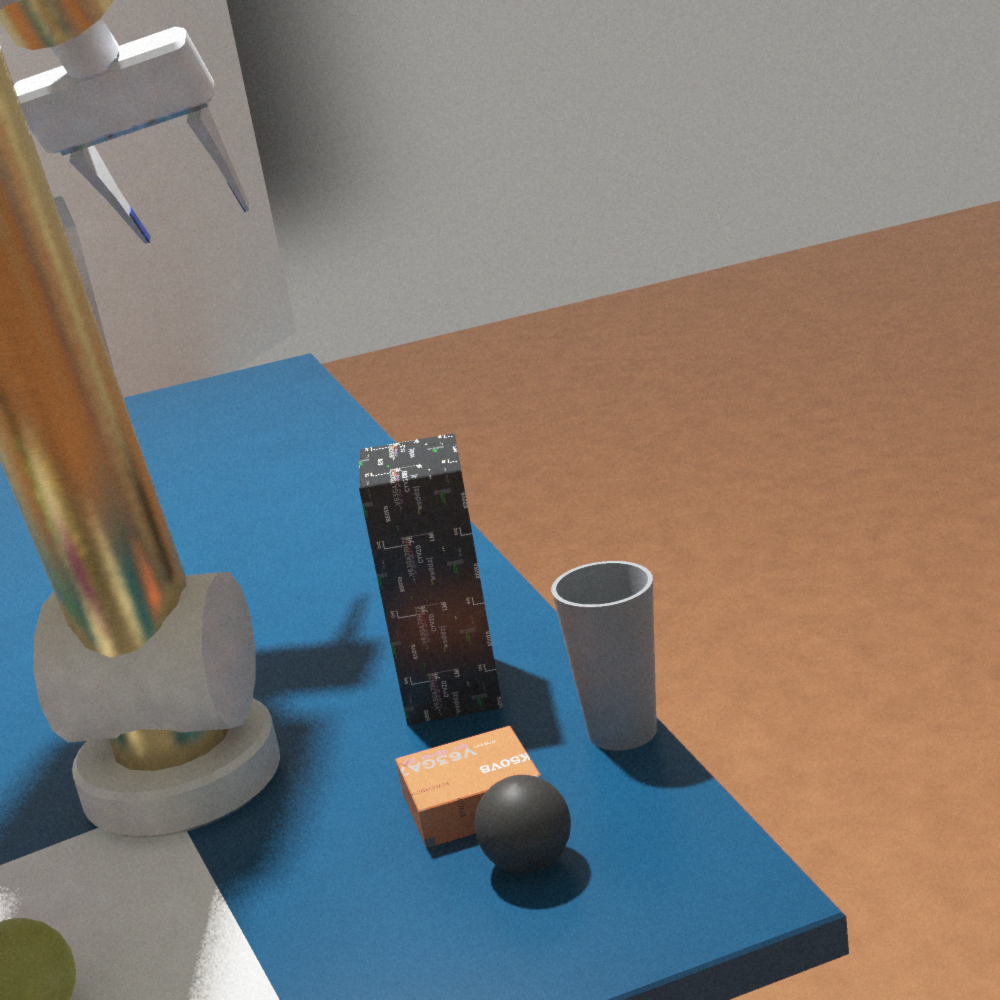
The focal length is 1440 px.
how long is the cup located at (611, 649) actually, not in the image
It's 4.9 in long.
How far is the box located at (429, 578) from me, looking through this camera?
I'd say 39.0 in.
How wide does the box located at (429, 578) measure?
That'd be about 2.7 in.
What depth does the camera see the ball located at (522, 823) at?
32.4 in.
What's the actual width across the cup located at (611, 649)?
The cup located at (611, 649): about 2.2 in.
